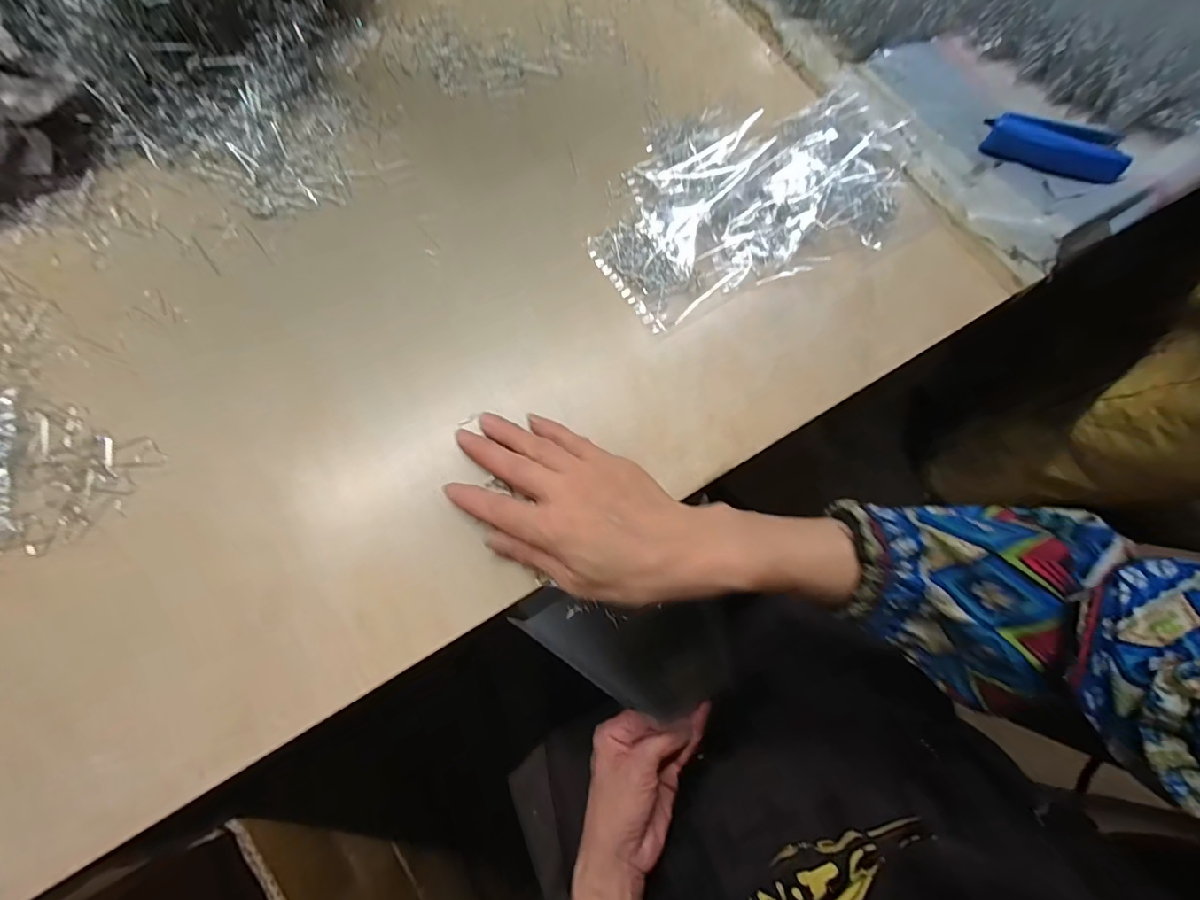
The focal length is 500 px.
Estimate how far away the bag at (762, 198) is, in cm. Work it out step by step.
Edges: (588, 250), (895, 129)
True size ≈ 25.3 cm
Size in the image = √((895 - 588)² + (250 - 129)²) = 330 px
Distance from the camera = focal length · true size / size in the image = 500 · 25.3 / 330 = 38.3 cm
